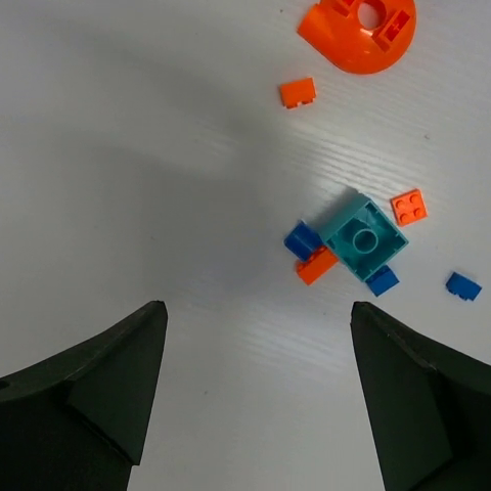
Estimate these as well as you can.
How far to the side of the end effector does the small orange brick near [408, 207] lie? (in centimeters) 8.1 to the right
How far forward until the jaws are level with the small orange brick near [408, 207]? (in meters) 0.078
